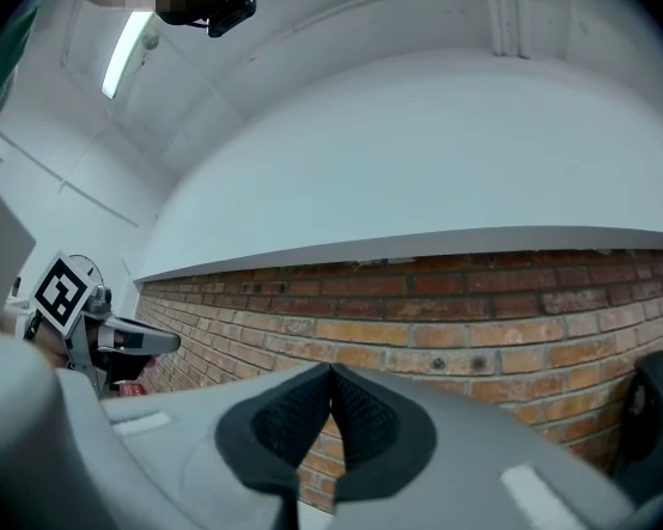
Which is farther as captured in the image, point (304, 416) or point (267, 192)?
point (267, 192)

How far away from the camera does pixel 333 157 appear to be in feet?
1.686

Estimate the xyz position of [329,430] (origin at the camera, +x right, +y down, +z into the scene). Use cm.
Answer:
(-0.6, 39.3, 33.7)

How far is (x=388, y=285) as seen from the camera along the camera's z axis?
0.432 metres

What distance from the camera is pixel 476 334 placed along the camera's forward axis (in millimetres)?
301

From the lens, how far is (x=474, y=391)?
0.839 ft

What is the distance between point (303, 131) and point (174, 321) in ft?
4.143

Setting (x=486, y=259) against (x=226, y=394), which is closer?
(x=226, y=394)

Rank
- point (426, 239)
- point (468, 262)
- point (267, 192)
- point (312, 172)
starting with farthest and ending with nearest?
1. point (267, 192)
2. point (312, 172)
3. point (468, 262)
4. point (426, 239)

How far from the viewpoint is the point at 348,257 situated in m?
0.433

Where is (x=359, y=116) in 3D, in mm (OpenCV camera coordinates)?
(103, -559, 572)

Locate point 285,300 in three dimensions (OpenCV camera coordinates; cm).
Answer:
(-14.5, 11.2, 55.1)

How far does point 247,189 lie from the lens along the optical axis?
2.276 ft

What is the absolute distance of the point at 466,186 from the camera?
0.966 feet

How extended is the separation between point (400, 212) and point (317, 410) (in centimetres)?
34.3

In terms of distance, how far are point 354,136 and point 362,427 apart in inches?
26.33

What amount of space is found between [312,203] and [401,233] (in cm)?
24.6

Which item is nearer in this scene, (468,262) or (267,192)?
(468,262)

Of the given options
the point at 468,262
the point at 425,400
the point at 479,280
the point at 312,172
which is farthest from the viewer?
the point at 312,172

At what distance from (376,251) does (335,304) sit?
0.594 feet

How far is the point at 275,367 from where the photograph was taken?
46.8 cm

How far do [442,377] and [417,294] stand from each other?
7.44 inches

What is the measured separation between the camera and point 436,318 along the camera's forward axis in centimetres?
35.3
